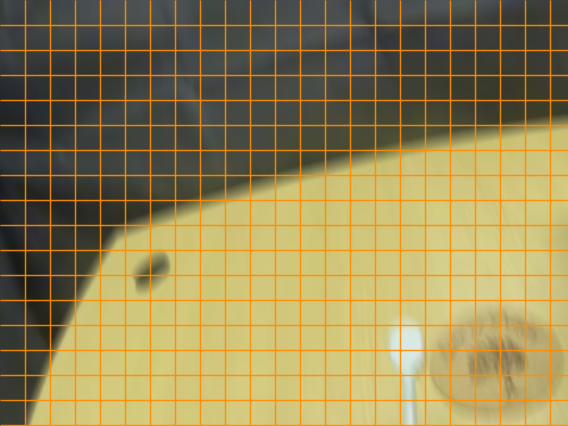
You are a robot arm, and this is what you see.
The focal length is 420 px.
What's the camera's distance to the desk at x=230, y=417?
about 28.6 cm
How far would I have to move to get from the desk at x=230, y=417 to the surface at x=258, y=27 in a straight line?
about 60.7 cm
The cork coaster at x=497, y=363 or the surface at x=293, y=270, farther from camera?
the surface at x=293, y=270
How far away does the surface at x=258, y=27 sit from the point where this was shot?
about 61.4 cm
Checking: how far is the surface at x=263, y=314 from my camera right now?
about 37.5 cm
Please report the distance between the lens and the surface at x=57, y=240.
about 92.1 cm
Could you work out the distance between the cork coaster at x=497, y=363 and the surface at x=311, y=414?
about 14.0 cm
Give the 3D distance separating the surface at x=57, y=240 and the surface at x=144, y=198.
about 31.5 cm
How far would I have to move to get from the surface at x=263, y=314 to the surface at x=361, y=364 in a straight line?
about 12.0 cm
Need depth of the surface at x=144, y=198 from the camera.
about 81.4 cm
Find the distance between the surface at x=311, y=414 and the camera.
about 26.2 cm
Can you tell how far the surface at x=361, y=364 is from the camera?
about 28.5 cm
